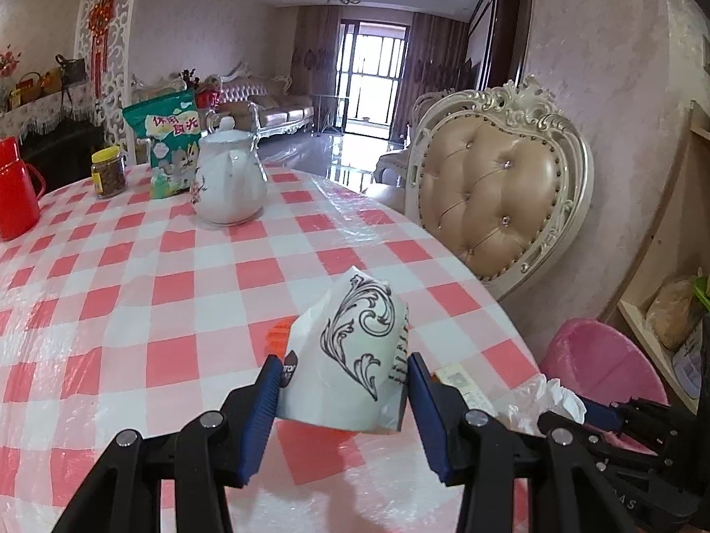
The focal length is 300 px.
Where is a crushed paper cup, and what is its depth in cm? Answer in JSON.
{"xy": [347, 350], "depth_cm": 10.3}
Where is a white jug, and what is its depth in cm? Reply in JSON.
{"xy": [230, 178], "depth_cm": 39.2}
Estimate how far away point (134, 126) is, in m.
0.418
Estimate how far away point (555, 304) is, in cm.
55.4
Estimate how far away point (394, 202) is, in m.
1.323
